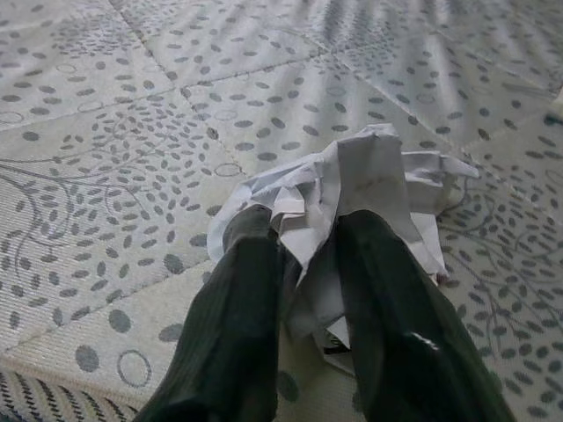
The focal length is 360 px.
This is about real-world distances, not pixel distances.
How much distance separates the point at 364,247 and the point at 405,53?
20.7cm

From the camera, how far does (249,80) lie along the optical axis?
0.652 ft

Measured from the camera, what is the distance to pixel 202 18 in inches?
9.63

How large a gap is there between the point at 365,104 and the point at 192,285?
134 millimetres

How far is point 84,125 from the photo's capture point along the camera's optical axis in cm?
16.5

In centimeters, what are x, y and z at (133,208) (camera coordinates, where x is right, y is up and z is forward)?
(-5.6, 0.0, 13.6)

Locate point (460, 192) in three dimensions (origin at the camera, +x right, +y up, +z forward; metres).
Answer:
(0.077, 0.007, 0.153)

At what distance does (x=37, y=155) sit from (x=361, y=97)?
0.521 ft

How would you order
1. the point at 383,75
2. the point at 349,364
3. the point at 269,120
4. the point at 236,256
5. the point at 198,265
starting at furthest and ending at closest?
the point at 383,75, the point at 269,120, the point at 198,265, the point at 349,364, the point at 236,256

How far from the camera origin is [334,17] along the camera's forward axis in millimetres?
264

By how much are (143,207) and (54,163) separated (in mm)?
47

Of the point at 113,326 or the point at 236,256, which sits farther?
the point at 113,326

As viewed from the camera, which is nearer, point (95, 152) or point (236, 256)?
point (236, 256)

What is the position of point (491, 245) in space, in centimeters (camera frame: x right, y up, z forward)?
(8.0, -1.4, 13.6)

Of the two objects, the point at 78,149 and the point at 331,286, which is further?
the point at 78,149

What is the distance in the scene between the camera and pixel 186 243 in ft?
0.418

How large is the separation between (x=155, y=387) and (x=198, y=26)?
0.220 metres

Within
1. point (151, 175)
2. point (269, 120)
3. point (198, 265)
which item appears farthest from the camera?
point (269, 120)

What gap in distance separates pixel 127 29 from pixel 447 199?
215 millimetres

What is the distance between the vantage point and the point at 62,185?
0.141 meters

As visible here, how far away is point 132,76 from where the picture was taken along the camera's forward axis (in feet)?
0.636

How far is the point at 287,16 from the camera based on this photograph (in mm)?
257

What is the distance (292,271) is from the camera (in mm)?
86
